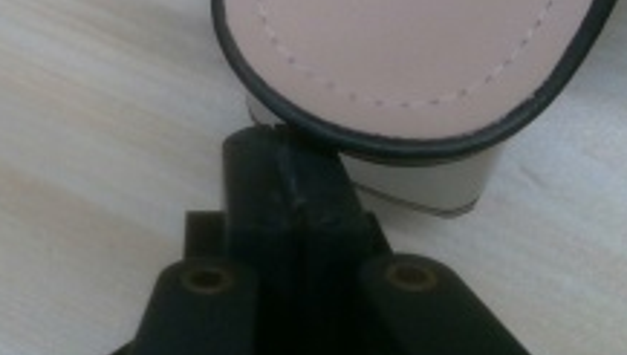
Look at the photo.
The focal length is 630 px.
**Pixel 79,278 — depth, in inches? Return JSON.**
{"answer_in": 6.0}

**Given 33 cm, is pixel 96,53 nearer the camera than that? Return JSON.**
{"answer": true}

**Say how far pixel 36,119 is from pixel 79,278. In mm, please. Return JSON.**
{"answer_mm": 43}

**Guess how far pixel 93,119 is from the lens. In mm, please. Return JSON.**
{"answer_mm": 154}

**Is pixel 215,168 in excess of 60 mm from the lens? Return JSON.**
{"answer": true}

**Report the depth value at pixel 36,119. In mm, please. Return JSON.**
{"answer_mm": 155}

